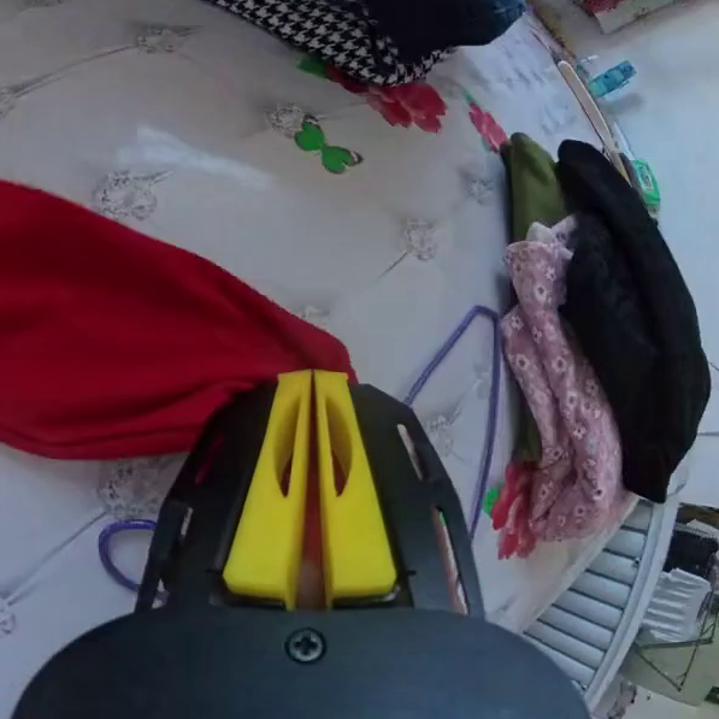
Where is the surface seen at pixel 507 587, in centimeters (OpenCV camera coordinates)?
(17.6, 24.4, 31.0)

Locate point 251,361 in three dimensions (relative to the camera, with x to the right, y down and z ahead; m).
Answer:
(-0.055, 0.001, 0.165)

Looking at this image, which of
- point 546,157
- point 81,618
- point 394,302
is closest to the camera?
point 81,618

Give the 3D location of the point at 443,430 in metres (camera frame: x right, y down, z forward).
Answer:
(0.065, 0.052, 0.251)

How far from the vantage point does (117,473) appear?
4.97 inches

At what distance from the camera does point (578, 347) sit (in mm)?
270

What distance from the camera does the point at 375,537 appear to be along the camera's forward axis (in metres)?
0.07

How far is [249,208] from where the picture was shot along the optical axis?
0.581 ft

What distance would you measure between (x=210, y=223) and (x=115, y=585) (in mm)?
199

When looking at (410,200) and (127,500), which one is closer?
(127,500)

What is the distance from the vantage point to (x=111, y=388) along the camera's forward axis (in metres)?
0.12

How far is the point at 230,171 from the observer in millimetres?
172

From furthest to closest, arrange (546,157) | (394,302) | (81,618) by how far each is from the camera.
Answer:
(546,157) → (394,302) → (81,618)

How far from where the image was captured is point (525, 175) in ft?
1.04

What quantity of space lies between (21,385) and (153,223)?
0.10m

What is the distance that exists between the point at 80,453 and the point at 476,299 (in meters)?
0.30

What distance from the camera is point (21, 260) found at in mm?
100

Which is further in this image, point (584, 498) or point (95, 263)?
point (584, 498)

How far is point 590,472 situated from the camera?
0.25 m

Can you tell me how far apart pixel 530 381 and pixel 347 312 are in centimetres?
18.5

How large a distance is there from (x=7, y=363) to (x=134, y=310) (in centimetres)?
6.7

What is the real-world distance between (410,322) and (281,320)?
10.3 cm

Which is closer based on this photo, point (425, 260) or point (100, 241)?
point (100, 241)
